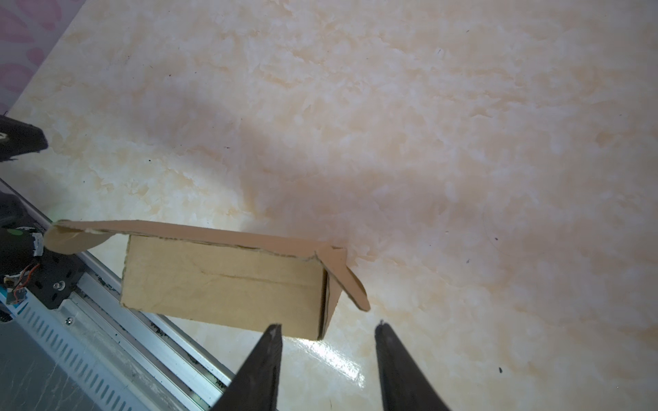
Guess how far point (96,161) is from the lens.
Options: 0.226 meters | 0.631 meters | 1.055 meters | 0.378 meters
0.378 meters
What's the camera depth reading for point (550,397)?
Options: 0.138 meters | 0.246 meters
0.246 meters
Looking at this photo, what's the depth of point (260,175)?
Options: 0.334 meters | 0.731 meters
0.334 meters
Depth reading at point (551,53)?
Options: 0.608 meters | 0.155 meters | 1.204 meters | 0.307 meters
0.307 meters
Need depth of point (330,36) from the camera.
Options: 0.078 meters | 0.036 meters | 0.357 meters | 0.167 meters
0.357 meters
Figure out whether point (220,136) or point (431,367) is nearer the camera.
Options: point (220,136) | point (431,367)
point (431,367)
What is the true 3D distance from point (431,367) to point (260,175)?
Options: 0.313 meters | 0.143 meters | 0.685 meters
0.313 meters
